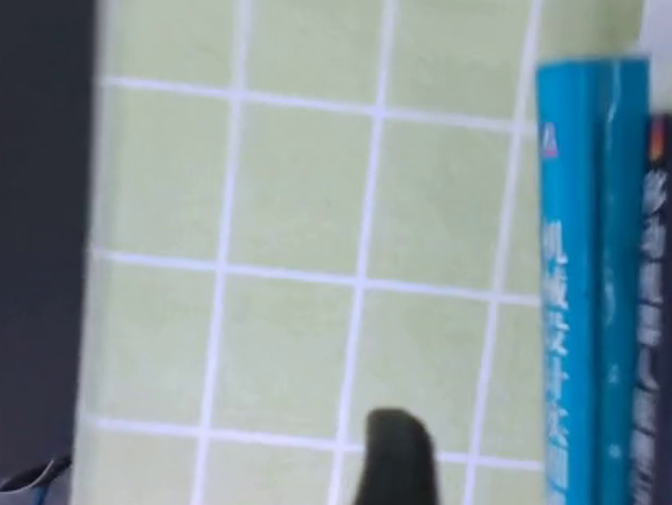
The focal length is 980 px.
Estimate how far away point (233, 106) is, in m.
0.27
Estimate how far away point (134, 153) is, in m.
0.27
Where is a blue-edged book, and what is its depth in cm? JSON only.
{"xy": [593, 101], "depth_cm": 23.2}
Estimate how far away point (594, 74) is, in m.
0.23
